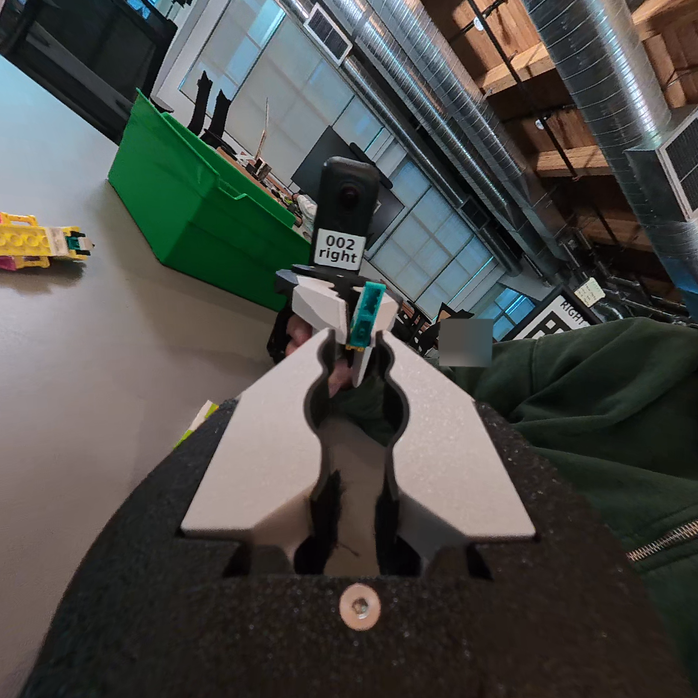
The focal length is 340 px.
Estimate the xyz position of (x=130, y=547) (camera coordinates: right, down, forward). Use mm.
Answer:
(-38, 35, 59)

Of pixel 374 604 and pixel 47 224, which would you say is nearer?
pixel 374 604

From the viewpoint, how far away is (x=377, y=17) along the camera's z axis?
3.974 meters

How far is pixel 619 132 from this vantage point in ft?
8.258

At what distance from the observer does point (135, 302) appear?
0.849 ft

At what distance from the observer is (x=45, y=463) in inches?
5.10

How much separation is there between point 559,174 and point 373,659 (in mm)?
5466

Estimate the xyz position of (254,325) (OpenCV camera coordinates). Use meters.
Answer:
(-0.106, -0.024, 0.389)

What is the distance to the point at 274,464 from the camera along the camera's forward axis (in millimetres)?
75

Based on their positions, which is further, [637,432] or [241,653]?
[637,432]

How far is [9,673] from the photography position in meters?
0.084

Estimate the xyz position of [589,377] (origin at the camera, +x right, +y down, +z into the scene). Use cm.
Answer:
(23.4, 3.0, 33.0)

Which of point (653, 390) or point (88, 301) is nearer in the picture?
point (88, 301)

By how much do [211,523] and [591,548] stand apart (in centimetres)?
6.9

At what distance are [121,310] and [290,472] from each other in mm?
226

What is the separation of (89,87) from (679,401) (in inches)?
92.34

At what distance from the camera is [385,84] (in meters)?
5.216

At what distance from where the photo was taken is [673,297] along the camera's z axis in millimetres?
4342

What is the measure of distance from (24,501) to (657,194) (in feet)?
12.199

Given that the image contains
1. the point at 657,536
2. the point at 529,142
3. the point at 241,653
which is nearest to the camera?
the point at 241,653

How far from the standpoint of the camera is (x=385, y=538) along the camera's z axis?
229 millimetres

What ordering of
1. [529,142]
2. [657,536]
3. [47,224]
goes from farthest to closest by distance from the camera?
[529,142] → [47,224] → [657,536]

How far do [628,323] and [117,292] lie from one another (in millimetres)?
462
